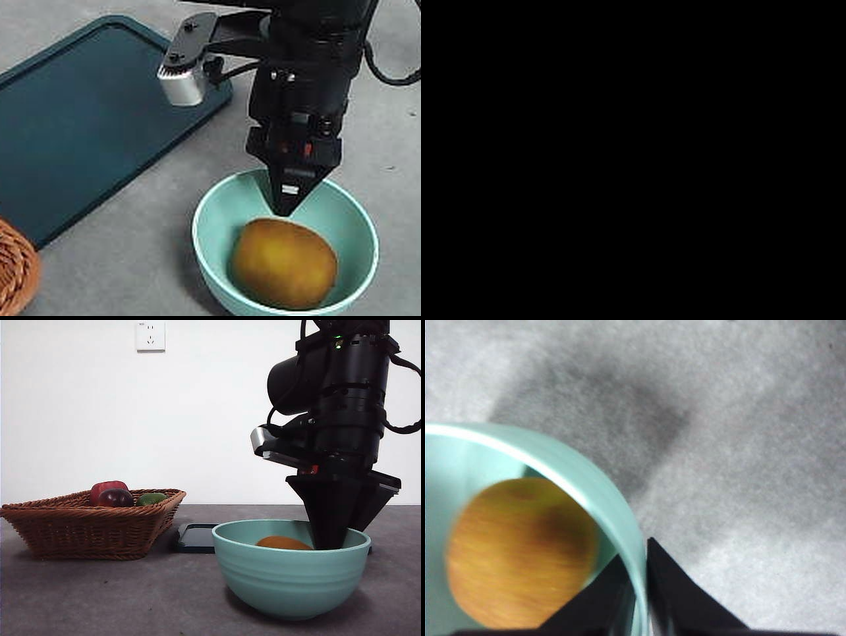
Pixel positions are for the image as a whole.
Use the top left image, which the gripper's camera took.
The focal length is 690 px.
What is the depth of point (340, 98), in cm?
42.2
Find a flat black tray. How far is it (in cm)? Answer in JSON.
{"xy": [61, 126], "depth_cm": 57.3}
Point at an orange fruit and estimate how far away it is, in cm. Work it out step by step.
Location: (284, 264)
Edge pixels: (233, 248), (335, 282)
Span in the image = √((335 - 233)² + (282 - 248)²) = 108 px
Actual span ≈ 7.0 cm
Depth = focal length × actual span / span in the image = 690 × 7.0 / 108 = 44.7 cm
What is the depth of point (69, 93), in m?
0.600
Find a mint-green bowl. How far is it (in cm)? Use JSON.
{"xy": [208, 241], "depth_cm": 47.1}
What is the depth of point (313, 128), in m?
0.438
